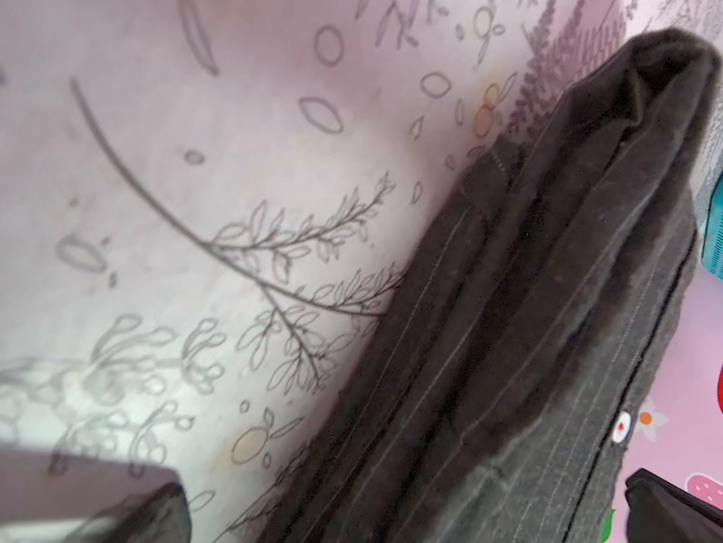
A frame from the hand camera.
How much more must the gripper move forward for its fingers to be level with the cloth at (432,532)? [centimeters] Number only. 0.6
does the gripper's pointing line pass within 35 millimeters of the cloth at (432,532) Yes.
